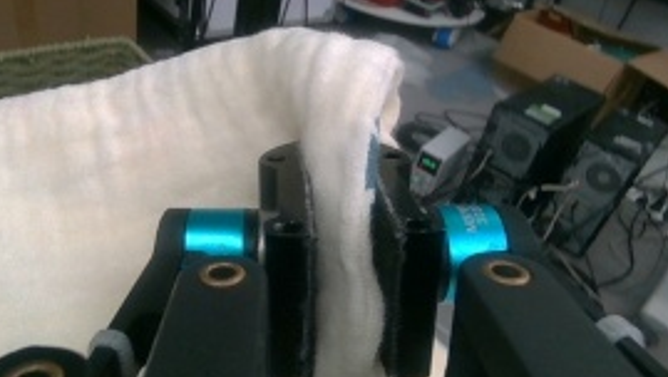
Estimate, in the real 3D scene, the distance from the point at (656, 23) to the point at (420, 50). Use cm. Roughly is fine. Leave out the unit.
110
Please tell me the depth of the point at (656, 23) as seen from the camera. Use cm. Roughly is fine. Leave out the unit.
270
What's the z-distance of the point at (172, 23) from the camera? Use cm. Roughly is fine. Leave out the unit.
228
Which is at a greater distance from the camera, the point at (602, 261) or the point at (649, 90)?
point at (649, 90)
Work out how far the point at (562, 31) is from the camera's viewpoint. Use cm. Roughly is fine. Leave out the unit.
255
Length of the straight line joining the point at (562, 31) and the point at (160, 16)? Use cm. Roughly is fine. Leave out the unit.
182
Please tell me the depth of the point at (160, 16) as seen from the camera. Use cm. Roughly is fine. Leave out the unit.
233
